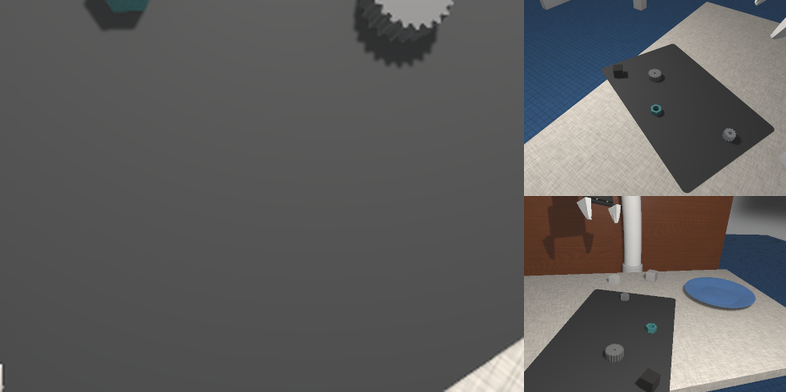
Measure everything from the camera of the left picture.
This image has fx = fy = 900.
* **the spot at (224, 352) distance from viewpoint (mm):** 389
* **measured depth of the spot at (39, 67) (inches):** 15.5
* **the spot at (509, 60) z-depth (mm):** 448
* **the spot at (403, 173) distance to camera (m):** 0.424
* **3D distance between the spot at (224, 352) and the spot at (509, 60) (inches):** 7.8
